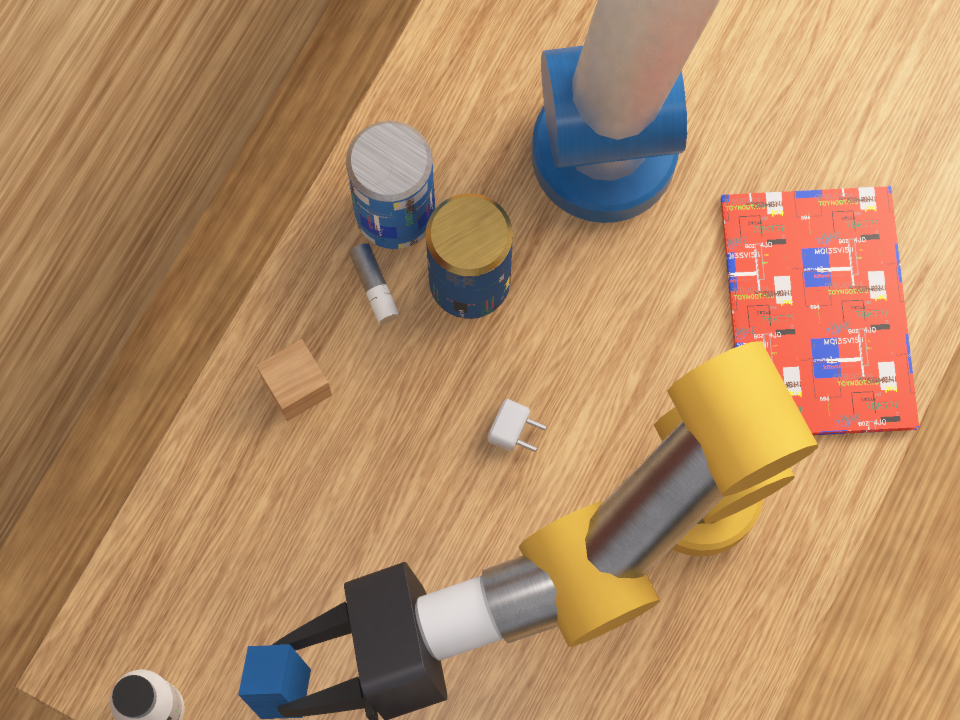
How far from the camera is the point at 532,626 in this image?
137.9 cm

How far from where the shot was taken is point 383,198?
1.508 metres

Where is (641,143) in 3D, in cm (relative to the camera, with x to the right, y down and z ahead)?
(12.3, -16.4, 150.9)

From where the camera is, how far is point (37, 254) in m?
1.949

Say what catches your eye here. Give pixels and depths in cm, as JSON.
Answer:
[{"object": "charger", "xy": [512, 426], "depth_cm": 156.3}, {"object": "can", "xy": [469, 255], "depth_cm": 149.3}]

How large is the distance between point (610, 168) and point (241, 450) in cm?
36.9

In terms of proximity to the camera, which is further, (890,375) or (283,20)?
(283,20)

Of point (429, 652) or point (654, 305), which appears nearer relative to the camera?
point (429, 652)

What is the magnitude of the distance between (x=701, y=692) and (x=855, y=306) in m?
0.335

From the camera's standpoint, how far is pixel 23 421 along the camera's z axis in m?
2.149

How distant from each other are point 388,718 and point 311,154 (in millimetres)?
1146

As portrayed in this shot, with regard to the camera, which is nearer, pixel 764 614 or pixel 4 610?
pixel 764 614

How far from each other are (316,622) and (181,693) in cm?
16.1

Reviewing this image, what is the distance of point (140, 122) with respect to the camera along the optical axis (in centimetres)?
204.1

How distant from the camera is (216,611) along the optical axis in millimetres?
1544

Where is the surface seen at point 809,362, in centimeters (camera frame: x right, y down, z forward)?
(26.3, 0.2, 158.8)

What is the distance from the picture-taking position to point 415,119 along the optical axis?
165.3 cm

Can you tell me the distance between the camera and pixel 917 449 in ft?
7.617
